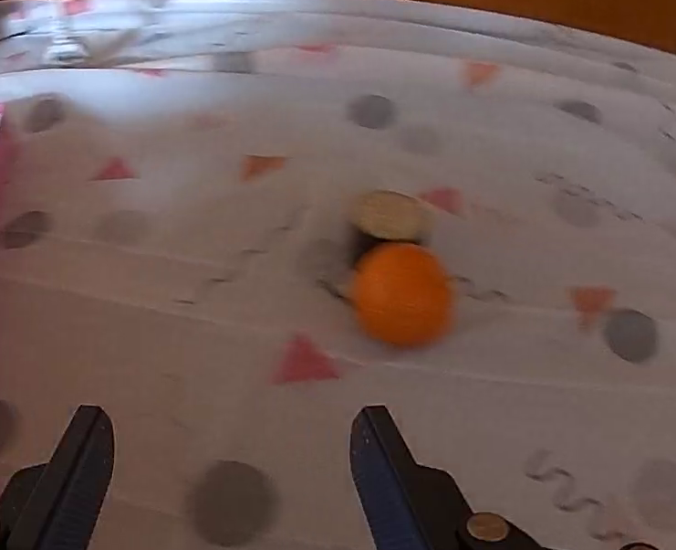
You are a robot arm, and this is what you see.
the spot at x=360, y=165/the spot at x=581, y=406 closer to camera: The spot at x=581, y=406.
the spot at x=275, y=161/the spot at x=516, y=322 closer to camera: The spot at x=516, y=322.
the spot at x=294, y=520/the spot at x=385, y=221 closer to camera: The spot at x=294, y=520.
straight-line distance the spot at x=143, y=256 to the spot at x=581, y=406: 20.9 centimetres.
